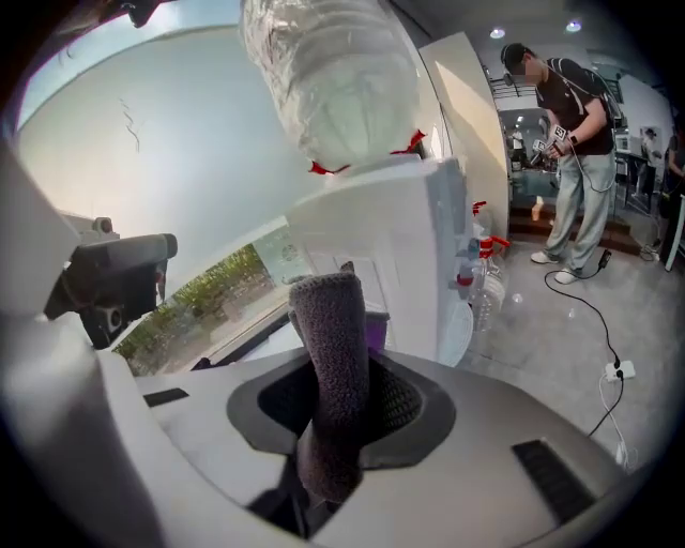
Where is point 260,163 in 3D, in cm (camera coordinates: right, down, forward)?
(-36.9, -47.2, 59.0)

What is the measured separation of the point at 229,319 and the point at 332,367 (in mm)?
886

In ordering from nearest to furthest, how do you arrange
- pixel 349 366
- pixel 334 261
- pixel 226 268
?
pixel 349 366
pixel 334 261
pixel 226 268

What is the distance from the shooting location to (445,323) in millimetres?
225

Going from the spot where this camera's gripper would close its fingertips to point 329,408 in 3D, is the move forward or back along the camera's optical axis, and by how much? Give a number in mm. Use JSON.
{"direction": "back", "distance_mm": 35}

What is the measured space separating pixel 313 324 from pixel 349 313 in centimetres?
1.9

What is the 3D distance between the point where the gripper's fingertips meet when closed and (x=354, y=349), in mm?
37

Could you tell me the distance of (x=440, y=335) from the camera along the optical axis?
215 mm

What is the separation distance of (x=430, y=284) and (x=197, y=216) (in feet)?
2.500

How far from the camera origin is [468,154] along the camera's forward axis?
0.922 metres

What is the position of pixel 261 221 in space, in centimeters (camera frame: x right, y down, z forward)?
(-36.3, -21.6, 64.9)

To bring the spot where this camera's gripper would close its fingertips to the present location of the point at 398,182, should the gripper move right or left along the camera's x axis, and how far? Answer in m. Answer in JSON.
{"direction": "right", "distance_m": 0.055}

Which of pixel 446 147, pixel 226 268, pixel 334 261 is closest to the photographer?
pixel 334 261

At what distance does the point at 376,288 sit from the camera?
0.775 ft

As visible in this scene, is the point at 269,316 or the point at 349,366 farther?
the point at 269,316

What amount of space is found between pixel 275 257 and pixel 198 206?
446 millimetres

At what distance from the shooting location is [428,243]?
0.141 m

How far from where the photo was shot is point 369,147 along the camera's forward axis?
19.4cm

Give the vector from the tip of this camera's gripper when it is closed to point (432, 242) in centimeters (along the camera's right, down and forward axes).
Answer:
(8.9, -7.9, 3.2)

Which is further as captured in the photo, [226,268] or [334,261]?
[226,268]

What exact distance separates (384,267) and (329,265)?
0.127m

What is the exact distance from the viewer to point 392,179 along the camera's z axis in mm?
130

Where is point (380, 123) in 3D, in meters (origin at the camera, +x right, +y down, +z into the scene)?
(0.046, -0.187, 0.161)

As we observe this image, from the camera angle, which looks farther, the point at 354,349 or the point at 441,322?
the point at 441,322

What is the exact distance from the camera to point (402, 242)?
6.31 inches

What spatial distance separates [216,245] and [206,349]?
1.822 feet

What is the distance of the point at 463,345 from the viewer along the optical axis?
0.337 m
